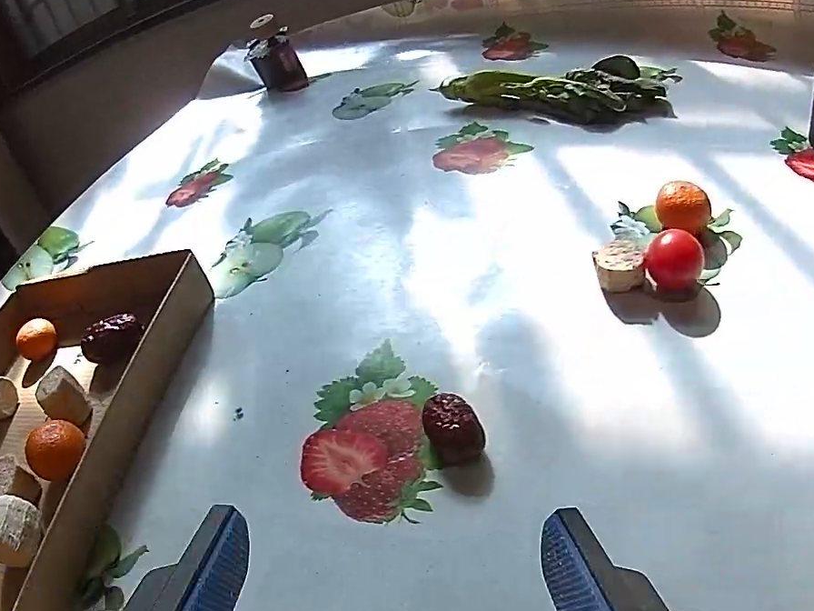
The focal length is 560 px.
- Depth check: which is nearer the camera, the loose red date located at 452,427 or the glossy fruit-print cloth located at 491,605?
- the glossy fruit-print cloth
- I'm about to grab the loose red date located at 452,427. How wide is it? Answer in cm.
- around 2.1cm
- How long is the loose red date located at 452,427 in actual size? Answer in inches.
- around 1.2in
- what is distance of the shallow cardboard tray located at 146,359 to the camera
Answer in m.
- around 0.280m
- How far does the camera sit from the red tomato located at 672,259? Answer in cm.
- around 23.9cm
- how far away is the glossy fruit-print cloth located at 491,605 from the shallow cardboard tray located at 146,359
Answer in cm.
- around 21.3cm
